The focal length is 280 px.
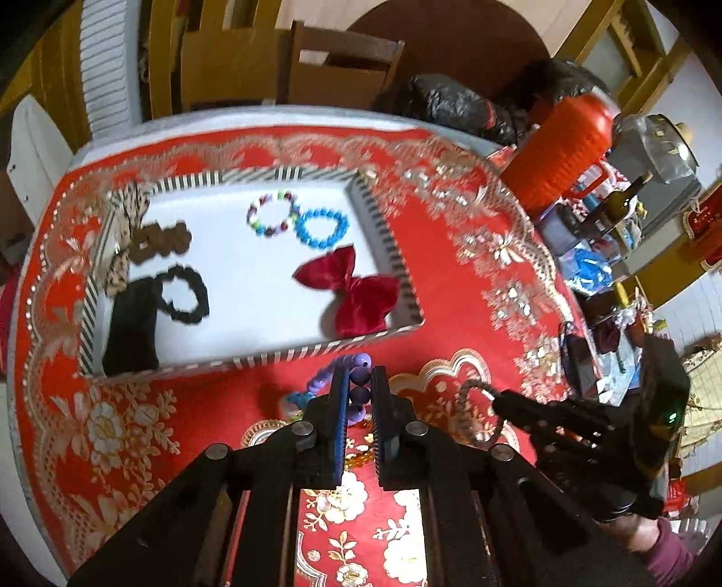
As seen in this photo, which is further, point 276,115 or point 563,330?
point 276,115

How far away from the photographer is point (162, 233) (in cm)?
23.7

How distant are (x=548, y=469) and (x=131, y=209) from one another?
1.453ft

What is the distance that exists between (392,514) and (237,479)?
21.2cm

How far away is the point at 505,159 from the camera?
68.9cm

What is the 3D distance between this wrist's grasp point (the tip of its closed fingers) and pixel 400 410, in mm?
43

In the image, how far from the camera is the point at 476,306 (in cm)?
34.8

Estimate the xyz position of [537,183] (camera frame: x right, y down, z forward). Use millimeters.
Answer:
(327, -223, 406)

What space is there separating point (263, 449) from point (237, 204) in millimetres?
311

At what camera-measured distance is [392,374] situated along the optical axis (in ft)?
0.885

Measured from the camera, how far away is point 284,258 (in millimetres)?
290

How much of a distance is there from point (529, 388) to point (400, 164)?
16.59 inches

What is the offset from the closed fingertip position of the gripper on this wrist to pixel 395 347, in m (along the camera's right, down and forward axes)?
(0.035, 0.012, 0.154)

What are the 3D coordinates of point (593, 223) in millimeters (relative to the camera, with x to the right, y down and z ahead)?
(622, -213, 529)

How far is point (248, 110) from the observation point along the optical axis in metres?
0.415

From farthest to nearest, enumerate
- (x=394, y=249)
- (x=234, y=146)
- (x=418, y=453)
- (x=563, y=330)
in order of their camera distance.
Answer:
1. (x=563, y=330)
2. (x=234, y=146)
3. (x=394, y=249)
4. (x=418, y=453)

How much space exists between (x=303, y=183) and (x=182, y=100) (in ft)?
2.515

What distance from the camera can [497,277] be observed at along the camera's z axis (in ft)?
1.285

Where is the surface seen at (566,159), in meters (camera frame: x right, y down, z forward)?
(0.359, -0.252, 0.338)

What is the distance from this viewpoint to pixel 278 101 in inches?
28.95

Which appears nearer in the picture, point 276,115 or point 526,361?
point 526,361

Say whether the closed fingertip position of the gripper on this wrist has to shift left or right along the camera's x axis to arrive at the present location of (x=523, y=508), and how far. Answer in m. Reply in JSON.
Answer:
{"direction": "right", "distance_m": 0.038}

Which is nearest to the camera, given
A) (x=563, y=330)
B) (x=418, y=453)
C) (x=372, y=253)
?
(x=418, y=453)

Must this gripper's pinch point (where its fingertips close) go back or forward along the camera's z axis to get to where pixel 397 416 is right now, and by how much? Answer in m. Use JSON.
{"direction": "back", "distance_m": 0.044}

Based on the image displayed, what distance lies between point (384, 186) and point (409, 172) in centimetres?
8.4

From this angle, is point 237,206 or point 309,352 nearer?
point 309,352

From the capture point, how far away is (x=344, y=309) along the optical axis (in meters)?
0.260
